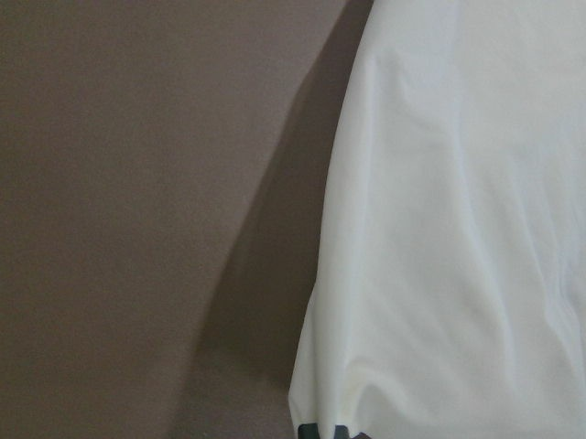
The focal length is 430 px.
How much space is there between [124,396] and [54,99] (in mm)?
110

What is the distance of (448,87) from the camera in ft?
0.795

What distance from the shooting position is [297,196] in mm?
195

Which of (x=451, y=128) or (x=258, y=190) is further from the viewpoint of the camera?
(x=451, y=128)

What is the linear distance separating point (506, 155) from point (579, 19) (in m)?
0.143

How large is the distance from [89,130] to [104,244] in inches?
1.66

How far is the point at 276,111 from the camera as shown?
0.630ft

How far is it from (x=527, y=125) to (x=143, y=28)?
23.9cm

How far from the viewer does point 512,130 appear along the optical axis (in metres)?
0.268

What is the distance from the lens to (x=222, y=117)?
18.0 centimetres

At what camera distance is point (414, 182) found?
22.2 centimetres

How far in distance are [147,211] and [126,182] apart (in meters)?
0.013

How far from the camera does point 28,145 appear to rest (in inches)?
5.75

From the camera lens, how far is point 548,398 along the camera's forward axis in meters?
0.271

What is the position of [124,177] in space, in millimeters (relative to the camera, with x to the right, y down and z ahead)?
(-64, -17, 160)

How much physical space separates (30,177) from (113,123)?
3.5 centimetres

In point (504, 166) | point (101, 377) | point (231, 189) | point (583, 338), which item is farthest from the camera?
point (583, 338)

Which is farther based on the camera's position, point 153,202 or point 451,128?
point 451,128

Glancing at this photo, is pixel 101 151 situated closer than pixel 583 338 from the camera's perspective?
Yes

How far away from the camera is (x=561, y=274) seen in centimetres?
28.7

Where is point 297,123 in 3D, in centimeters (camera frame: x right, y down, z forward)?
(0.2, -4.5, 19.7)

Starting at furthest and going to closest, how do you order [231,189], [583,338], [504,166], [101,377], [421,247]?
[583,338]
[504,166]
[421,247]
[231,189]
[101,377]

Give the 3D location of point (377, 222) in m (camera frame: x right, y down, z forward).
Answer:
(0.041, 0.000, 0.210)
